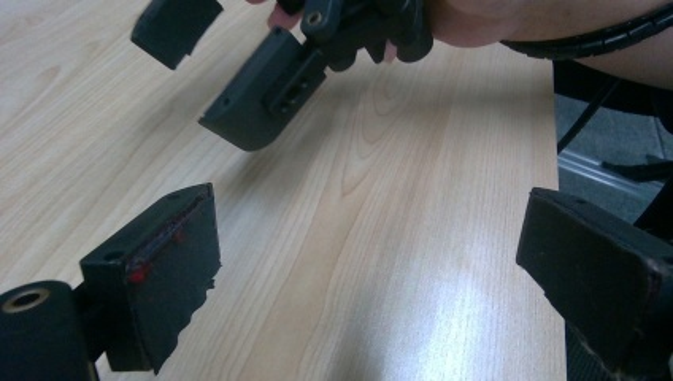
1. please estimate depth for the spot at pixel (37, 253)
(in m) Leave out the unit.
0.164
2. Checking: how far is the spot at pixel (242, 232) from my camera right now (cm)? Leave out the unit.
18.2
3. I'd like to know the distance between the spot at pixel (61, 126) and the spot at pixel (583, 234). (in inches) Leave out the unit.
10.6
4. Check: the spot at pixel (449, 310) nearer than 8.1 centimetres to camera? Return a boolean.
false
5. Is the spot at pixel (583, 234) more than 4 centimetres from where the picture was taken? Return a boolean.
true
